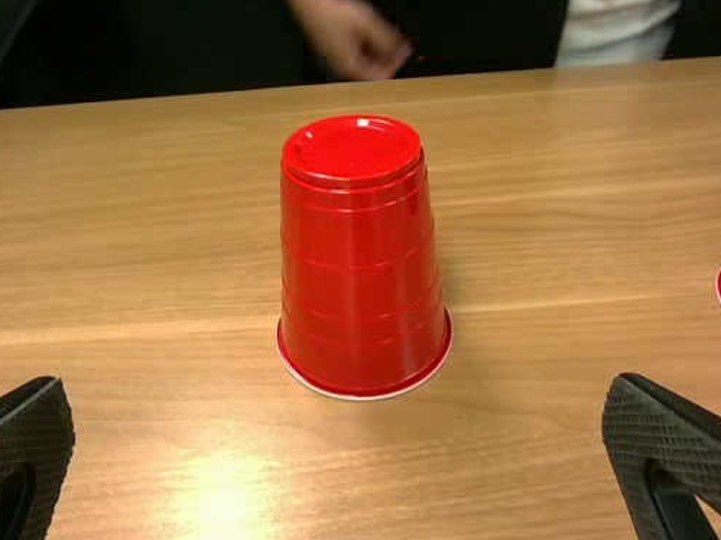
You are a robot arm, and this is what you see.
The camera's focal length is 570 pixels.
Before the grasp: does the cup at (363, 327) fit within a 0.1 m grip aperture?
Yes
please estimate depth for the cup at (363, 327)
About 256 mm
